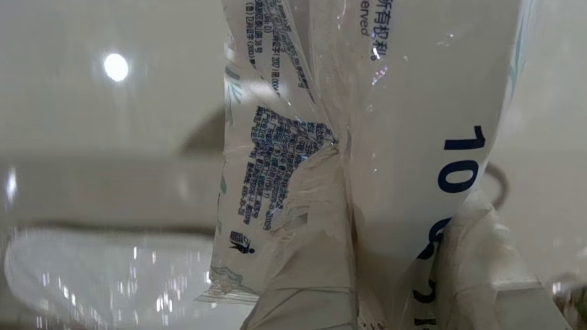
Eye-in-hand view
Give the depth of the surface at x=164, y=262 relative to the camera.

~0.418 meters

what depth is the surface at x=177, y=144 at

~0.416 meters

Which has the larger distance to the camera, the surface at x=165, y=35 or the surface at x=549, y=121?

The surface at x=165, y=35

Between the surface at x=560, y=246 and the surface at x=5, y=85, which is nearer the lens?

The surface at x=560, y=246

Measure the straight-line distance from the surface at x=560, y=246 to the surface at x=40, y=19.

~0.457 meters

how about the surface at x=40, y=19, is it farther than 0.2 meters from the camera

Yes

